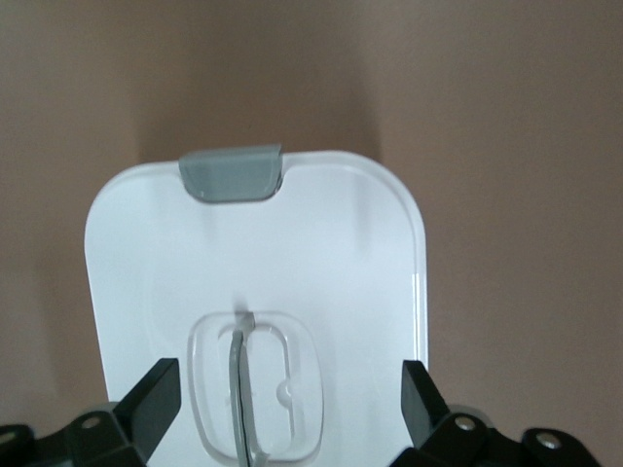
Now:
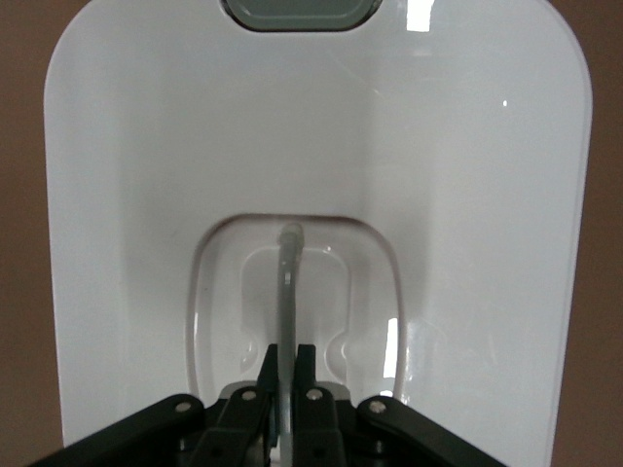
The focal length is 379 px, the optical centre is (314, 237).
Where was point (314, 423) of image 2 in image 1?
on the gripper
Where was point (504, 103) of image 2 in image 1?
[365, 239]
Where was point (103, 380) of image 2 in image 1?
hidden
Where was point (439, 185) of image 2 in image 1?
[334, 290]
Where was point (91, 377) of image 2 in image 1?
hidden
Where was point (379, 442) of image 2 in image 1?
on the gripper
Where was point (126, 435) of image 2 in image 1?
on the gripper
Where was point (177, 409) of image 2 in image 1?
on the gripper
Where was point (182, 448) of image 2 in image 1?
on the gripper
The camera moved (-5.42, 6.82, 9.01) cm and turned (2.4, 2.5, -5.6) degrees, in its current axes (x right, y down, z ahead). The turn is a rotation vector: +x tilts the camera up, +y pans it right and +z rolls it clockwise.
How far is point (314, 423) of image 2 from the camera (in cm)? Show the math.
Match in image 1: it moves with the camera, so can't triangulate
Estimated depth ≈ 9.8 cm
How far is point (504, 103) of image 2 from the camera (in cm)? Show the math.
Match in image 1: (365, 239)
Lens distortion: small
Corrected for the turn = (365, 239) rotated by (-2.4, -2.5, 5.6) degrees = (347, 259)
Parallax in x = 347 − 504 = -157 px
Pixels from centre = 347 − 314 = 33 px
Depth = (focal length × move right − pixels from centre × move ahead) / parallax = (379 × (-5.42) − 33 × 9.01) / (-157) = (-2054.18 − 297.33) / (-157) = -2351.51 / (-157) = 15.0 cm
